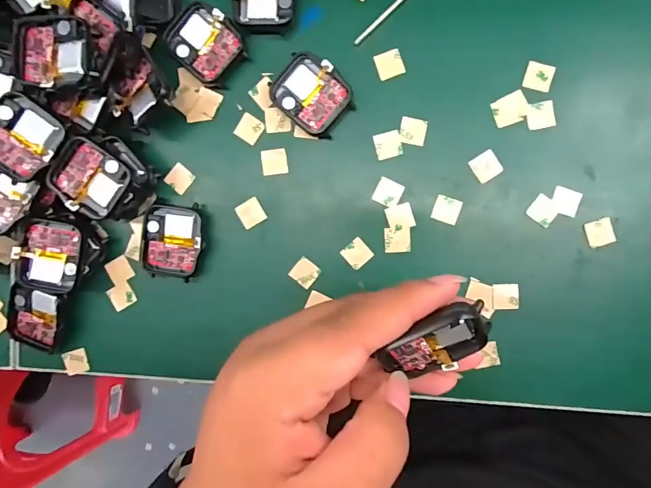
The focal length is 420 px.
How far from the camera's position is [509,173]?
0.804ft

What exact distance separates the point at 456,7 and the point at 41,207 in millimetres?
275

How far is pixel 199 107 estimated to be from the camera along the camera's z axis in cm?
26.1

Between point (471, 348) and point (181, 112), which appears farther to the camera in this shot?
point (181, 112)

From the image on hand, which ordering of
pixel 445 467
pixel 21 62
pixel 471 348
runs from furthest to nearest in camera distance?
pixel 445 467, pixel 21 62, pixel 471 348

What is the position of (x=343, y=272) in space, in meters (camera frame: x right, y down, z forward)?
(0.012, 0.017, 0.259)

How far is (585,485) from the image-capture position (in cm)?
31.2

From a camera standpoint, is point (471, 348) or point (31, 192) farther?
point (31, 192)

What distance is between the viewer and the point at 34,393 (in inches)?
31.57

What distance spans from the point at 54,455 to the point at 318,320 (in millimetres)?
868

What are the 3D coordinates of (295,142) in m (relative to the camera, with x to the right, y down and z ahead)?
(-0.018, -0.063, 0.258)

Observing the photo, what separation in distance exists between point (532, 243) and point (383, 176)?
0.099 metres

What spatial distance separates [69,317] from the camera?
27.1 cm

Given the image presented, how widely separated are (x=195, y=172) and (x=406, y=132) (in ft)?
0.441

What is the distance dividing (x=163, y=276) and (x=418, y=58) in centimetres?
20.9

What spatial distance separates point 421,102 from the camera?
24.9cm

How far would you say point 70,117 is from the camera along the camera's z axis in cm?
25.1

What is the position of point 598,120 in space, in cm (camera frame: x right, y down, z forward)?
(16.2, -7.3, 23.9)

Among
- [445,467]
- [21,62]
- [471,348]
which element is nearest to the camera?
[471,348]

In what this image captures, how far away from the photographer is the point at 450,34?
0.244m

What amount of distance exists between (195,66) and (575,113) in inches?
8.98

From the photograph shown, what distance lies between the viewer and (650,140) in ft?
0.784
